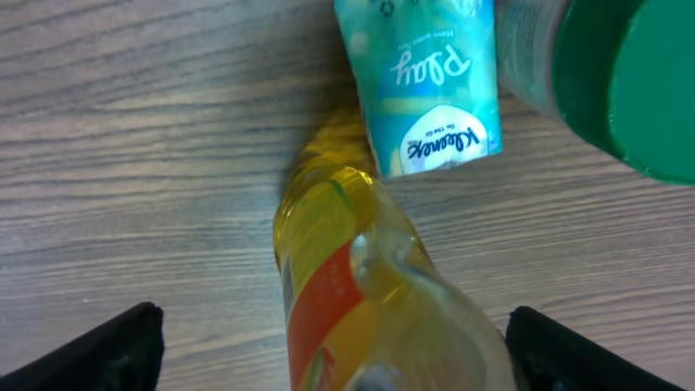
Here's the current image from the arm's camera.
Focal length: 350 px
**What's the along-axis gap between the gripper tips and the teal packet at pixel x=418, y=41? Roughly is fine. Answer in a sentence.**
In the pointing direction, the distance still to close between the jaws and the teal packet at pixel x=418, y=41 is 6cm.

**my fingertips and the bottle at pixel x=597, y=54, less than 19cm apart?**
Yes

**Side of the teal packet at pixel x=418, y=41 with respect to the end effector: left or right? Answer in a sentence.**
To grasp the teal packet at pixel x=418, y=41, the jaws have to slide right.

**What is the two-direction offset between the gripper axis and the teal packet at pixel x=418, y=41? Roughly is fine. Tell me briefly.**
The gripper should go 3cm to the right and 7cm up.

